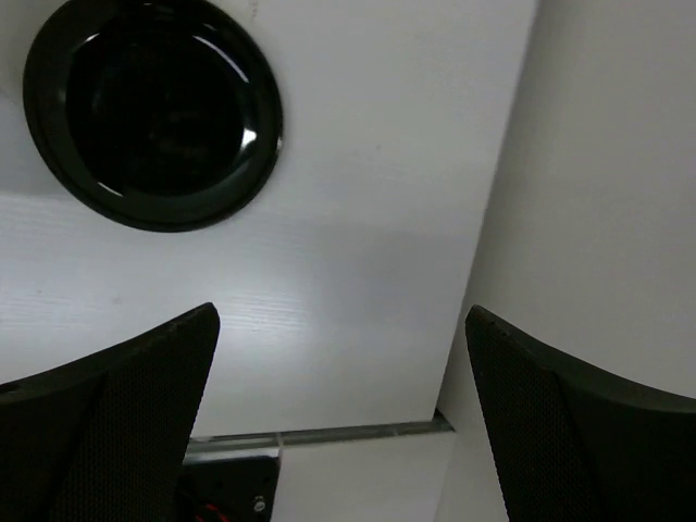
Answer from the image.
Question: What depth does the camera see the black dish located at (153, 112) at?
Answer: That's 27 cm.

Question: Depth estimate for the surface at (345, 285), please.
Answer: 37 cm from the camera.

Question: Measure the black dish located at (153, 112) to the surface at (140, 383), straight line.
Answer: ~23 cm

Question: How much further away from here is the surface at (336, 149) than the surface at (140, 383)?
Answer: Close to 24 cm.

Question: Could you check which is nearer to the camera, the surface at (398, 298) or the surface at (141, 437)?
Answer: The surface at (141, 437) is closer to the camera.

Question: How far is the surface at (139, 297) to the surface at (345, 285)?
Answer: Estimated: 16 cm.

